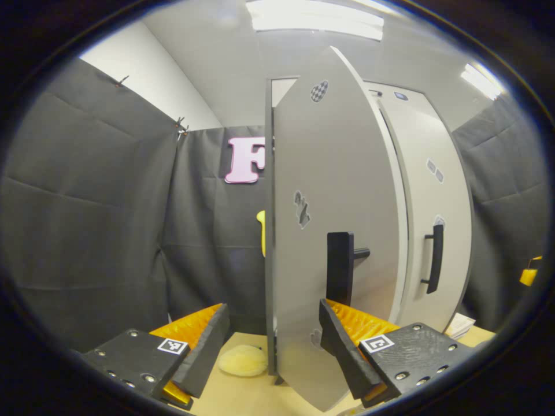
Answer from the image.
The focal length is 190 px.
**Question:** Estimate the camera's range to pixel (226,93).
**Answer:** The estimated depth of pixel (226,93) from the camera is 220.0 cm.

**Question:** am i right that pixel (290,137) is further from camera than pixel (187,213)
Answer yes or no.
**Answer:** no

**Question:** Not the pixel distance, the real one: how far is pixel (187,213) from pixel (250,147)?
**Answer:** The Euclidean distance from pixel (187,213) to pixel (250,147) measures 57.9 cm.

